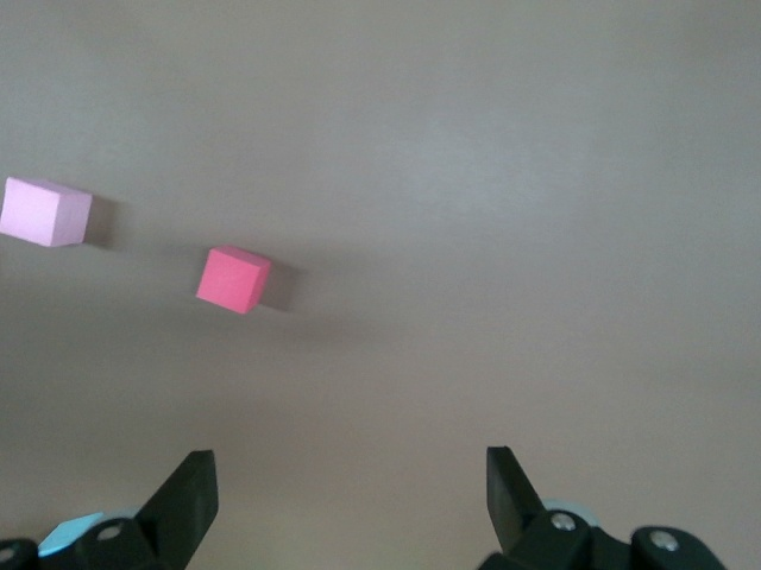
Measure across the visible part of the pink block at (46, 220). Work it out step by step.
Real size ≈ 7.6 cm
Endpoints: (42, 245), (53, 183)
Size in the image = √((53 - 42)² + (245 - 183)²) = 63 px
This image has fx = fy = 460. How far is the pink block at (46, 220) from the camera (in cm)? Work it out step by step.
Depth = focal length · real size / size in the image = 460 · 7.6 / 63 = 55.5 cm
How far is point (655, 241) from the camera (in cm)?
57.1
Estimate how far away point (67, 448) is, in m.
0.64
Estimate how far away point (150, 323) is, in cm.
60.3
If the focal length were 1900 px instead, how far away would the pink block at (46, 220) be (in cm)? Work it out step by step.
Depth = focal length · real size / size in the image = 1900 · 7.6 / 63 = 229.2 cm
